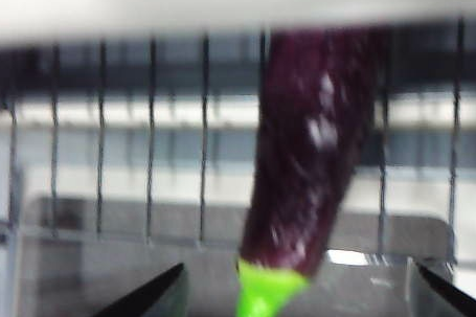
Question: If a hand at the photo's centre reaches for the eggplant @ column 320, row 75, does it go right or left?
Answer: Right

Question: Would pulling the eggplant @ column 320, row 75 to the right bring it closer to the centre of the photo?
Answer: No

